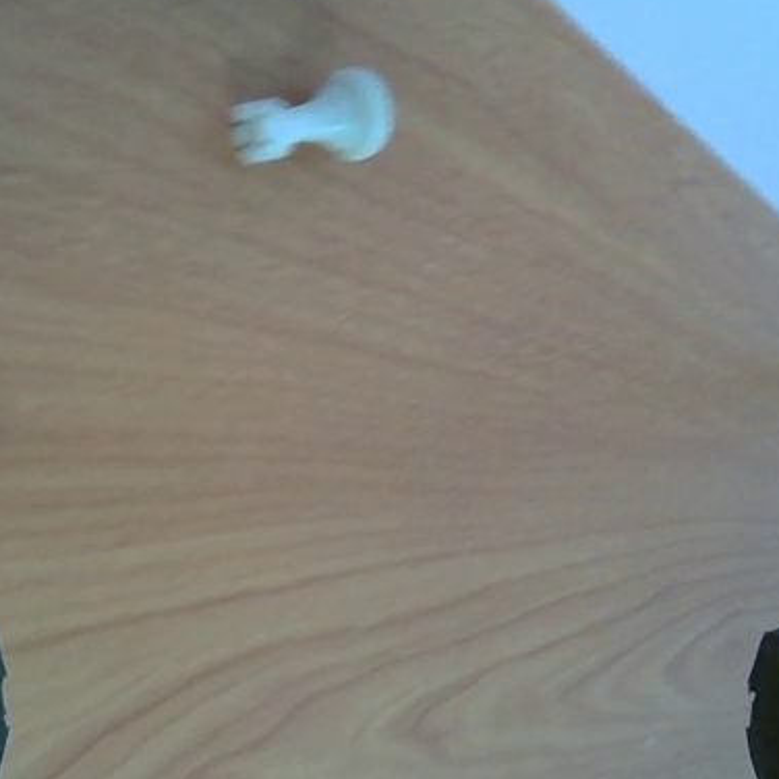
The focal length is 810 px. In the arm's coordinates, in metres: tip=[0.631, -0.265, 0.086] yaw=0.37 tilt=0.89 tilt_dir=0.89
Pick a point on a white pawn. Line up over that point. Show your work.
White pawn: pixel (349, 119)
Going straight down, the gripper lands at: (113, 581)
Error right in the image ≈ 0.045 m
Error up in the image ≈ 0.085 m
Image right, in the arm's axes = (cos(yaw), sin(yaw)) = (cos(0.37), sin(0.37)) = (0.932, 0.362)
Image up, in the arm's axes = (-sin(yaw), cos(yaw)) = (-0.362, 0.932)
Move = error right × image right + error up × image up = 0.045 × (0.932, 0.362) + 0.085 × (-0.362, 0.932) = (0.011, 0.096) m
Goal = tip + move = (0.631, -0.265) + (0.011, 0.096) = (0.642, -0.169) m
Distance to move = √(0.011² + 0.096²) = 0.097 m
Lined up before the move (within 0.02 m)? 0.097 ≥ 0.02, so no
